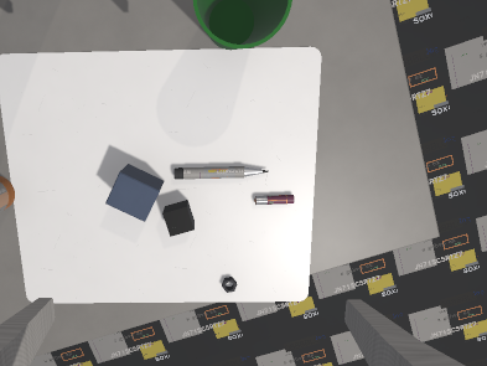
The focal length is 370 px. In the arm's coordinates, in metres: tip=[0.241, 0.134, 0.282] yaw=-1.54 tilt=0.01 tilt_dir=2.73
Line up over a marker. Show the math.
Marker: at (216, 173)
Where the gripper would land: (200, 158)
Offset right in the image: about 0.017 m
Offset up in the image: about -0.015 m
Image right, in the arm's axes = (cos(yaw), sin(yaw)) = (cos(-1.54), sin(-1.54)) = (0.031, -1.000)
Image up, in the arm's axes = (-sin(yaw), cos(yaw)) = (1.000, 0.031)
Move = offset right * image right + offset up * image up = 0.017 * (0.031, -1.000) + (-0.015) * (1.000, 0.031) = (-0.014, -0.017) m
Goal = tip + move = (0.241, 0.134) + (-0.014, -0.017) = (0.227, 0.117) m
Distance to move = sqrt((-0.014)^2 + (-0.017)^2) = 0.022 m
Already lined up (within 0.02 m)? 0.022 >= 0.02, so no
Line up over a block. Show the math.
Block: at (179, 217)
Where the gripper would land: (200, 158)
Offset right in the image: about -0.024 m
Offset up in the image: about -0.062 m
Image right, in the arm's axes = (cos(yaw), sin(yaw)) = (cos(-1.54), sin(-1.54)) = (0.031, -1.000)
Image up, in the arm's axes = (-sin(yaw), cos(yaw)) = (1.000, 0.031)
Move = offset right * image right + offset up * image up = -0.024 * (0.031, -1.000) + (-0.062) * (1.000, 0.031) = (-0.063, 0.022) m
Goal = tip + move = (0.241, 0.134) + (-0.063, 0.022) = (0.178, 0.156) m
Distance to move = sqrt((-0.063)^2 + 0.022^2) = 0.067 m
Already lined up (within 0.02 m)? 0.067 >= 0.02, so no
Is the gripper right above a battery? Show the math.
Battery: at (274, 200)
Where the gripper would land: (200, 158)
Offset right in the image: about 0.085 m
Offset up in the image: about -0.047 m
Image right, in the arm's axes = (cos(yaw), sin(yaw)) = (cos(-1.54), sin(-1.54)) = (0.031, -1.000)
Image up, in the arm's axes = (-sin(yaw), cos(yaw)) = (1.000, 0.031)
Move = offset right * image right + offset up * image up = 0.085 * (0.031, -1.000) + (-0.047) * (1.000, 0.031) = (-0.044, -0.086) m
Goal = tip + move = (0.241, 0.134) + (-0.044, -0.086) = (0.197, 0.048) m
Distance to move = sqrt((-0.044)^2 + (-0.086)^2) = 0.097 m
Lined up (within 0.02 m)? 0.097 >= 0.02, so no
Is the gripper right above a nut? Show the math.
Nut: at (229, 281)
Where the gripper would land: (200, 158)
Offset right in the image: about 0.035 m
Offset up in the image: about -0.149 m
Image right, in the arm's axes = (cos(yaw), sin(yaw)) = (cos(-1.54), sin(-1.54)) = (0.031, -1.000)
Image up, in the arm's axes = (-sin(yaw), cos(yaw)) = (1.000, 0.031)
Move = offset right * image right + offset up * image up = 0.035 * (0.031, -1.000) + (-0.149) * (1.000, 0.031) = (-0.148, -0.040) m
Goal = tip + move = (0.241, 0.134) + (-0.148, -0.040) = (0.093, 0.094) m
Distance to move = sqrt((-0.148)^2 + (-0.040)^2) = 0.153 m
Lined up (within 0.02 m)? 0.153 >= 0.02, so no
